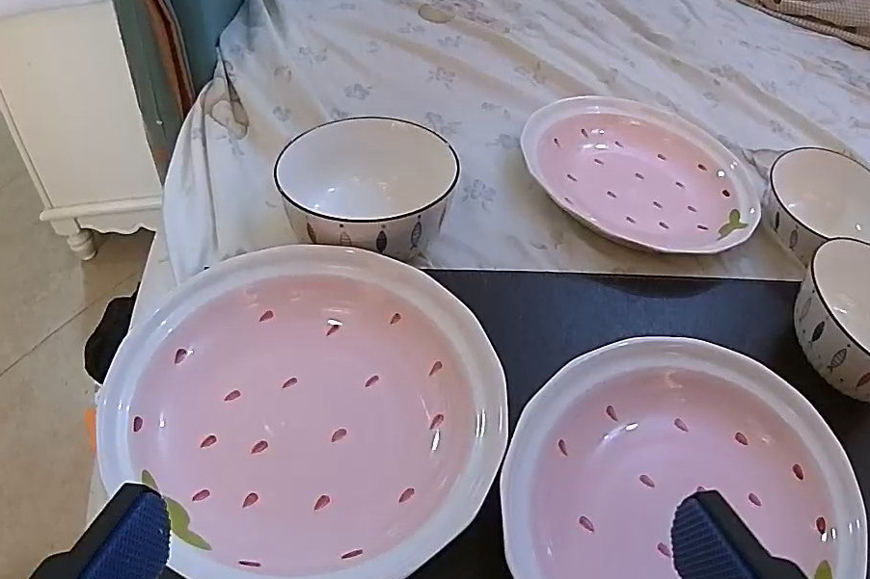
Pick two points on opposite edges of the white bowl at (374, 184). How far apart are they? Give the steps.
Real span ≈ 11.3 cm
Edge pixels: (274, 167), (448, 197)
Apparent span = sqrt((448 - 274)^2 + (197 - 167)^2) = 177 px
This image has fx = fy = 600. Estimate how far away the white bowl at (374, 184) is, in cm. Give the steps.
Depth = focal length * real span / apparent span = 600 * 11.3 / 177 = 38.3 cm
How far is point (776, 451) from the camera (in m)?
0.282
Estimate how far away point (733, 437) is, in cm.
29.4
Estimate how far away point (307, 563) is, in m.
0.237
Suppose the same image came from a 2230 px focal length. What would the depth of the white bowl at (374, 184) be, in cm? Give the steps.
Depth = focal length * real span / apparent span = 2230 * 11.3 / 177 = 142.4 cm
